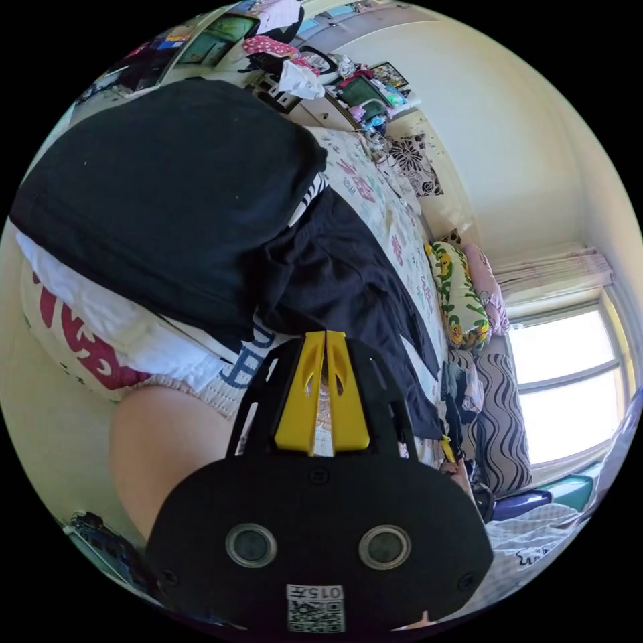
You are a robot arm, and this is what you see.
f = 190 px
farther object (the spot at (x=339, y=353) | the spot at (x=276, y=244)) = the spot at (x=276, y=244)
far object the spot at (x=442, y=257) vs the spot at (x=362, y=332) = the spot at (x=442, y=257)
further back: the spot at (x=230, y=237) or the spot at (x=157, y=311) = the spot at (x=230, y=237)
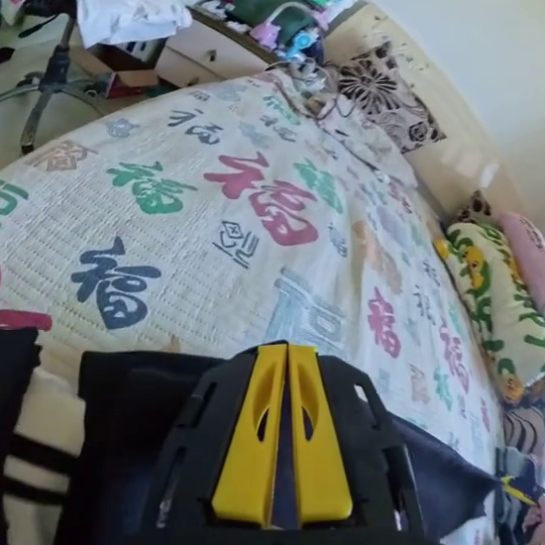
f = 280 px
farther object (the spot at (x=169, y=236) | the spot at (x=221, y=476)) = the spot at (x=169, y=236)
far object the spot at (x=278, y=329) vs the spot at (x=373, y=327) = the spot at (x=373, y=327)
further back: the spot at (x=426, y=129) or the spot at (x=58, y=454) = the spot at (x=426, y=129)
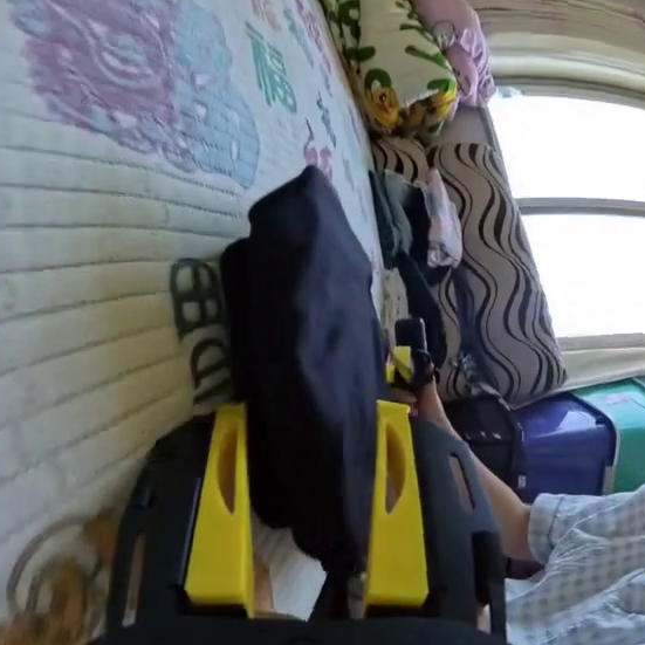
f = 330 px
farther object (the spot at (x=307, y=587) | the spot at (x=446, y=480)) = the spot at (x=307, y=587)
far object the spot at (x=535, y=479) vs the spot at (x=64, y=191) = the spot at (x=535, y=479)
further back: the spot at (x=62, y=537) or the spot at (x=515, y=436) = the spot at (x=515, y=436)
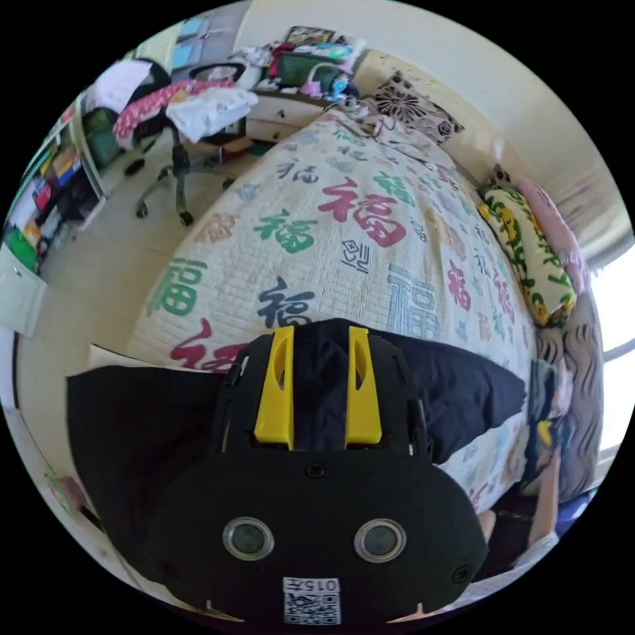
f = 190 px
farther object (the spot at (x=436, y=182) | the spot at (x=227, y=349)) = the spot at (x=436, y=182)
far object the spot at (x=177, y=322) vs the spot at (x=481, y=281) = the spot at (x=481, y=281)
further back: the spot at (x=246, y=258) or the spot at (x=407, y=253) = the spot at (x=407, y=253)
